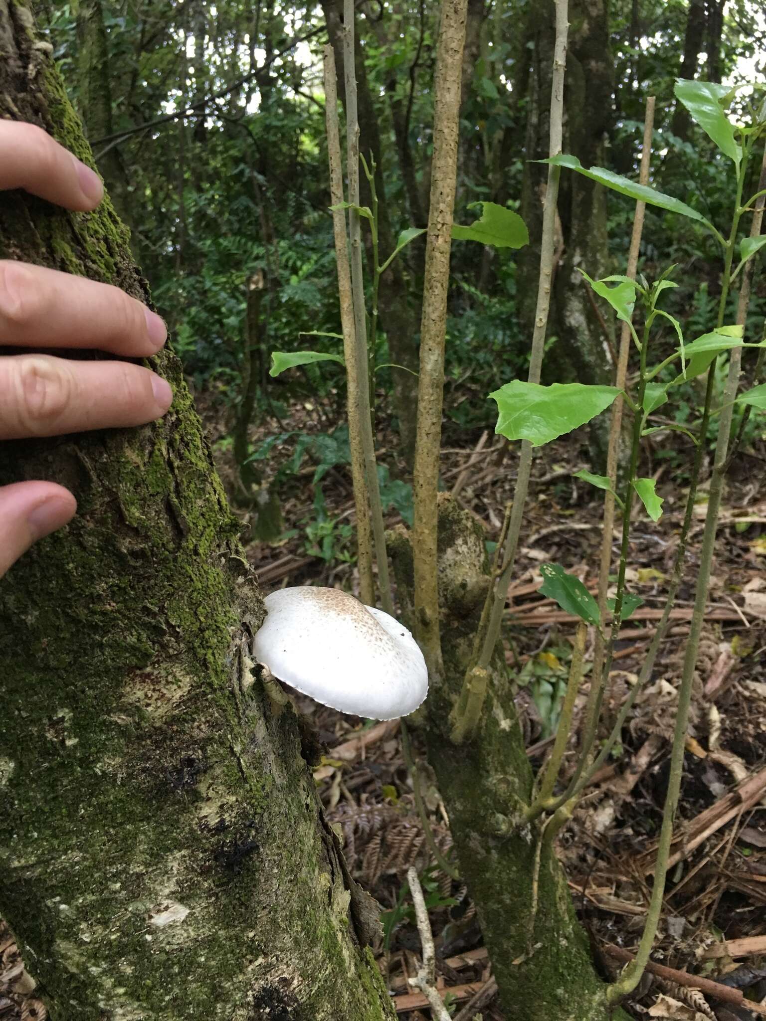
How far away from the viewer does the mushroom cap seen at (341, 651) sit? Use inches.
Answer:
The mushroom cap seen at (341, 651) sits about 22.5 inches away.
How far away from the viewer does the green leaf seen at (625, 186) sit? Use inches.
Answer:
The green leaf seen at (625, 186) sits about 19.2 inches away.
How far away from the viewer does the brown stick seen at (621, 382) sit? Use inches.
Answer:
The brown stick seen at (621, 382) sits about 27.2 inches away.
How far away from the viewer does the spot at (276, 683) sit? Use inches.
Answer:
The spot at (276, 683) sits about 20.7 inches away.
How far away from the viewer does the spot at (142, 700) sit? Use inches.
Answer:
The spot at (142, 700) sits about 18.3 inches away.
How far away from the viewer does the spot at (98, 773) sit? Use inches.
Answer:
The spot at (98, 773) sits about 18.0 inches away.
